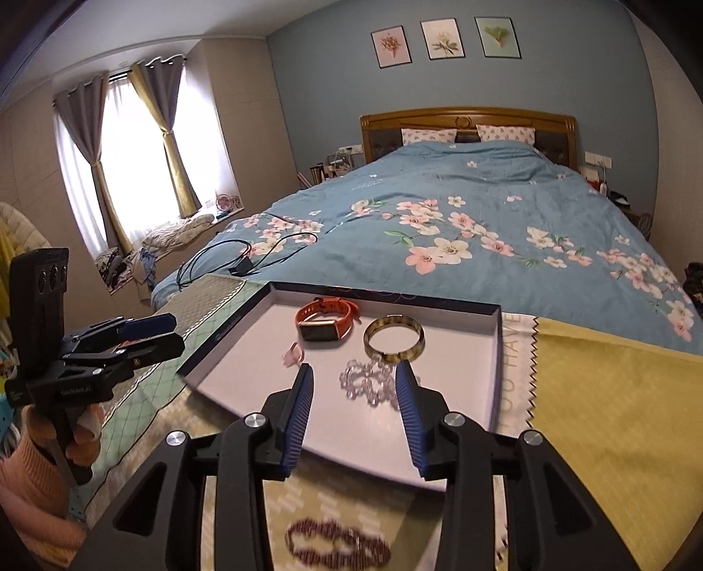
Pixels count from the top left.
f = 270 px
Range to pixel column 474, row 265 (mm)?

Roughly 485 mm from the viewpoint.

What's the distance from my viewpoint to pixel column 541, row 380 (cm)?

It's roughly 19.4 cm from the lens.

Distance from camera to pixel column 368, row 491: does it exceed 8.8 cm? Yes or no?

yes

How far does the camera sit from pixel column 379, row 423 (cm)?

20.3 cm.

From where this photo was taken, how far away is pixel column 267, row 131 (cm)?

227.3 cm or so.

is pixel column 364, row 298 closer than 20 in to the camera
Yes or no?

yes

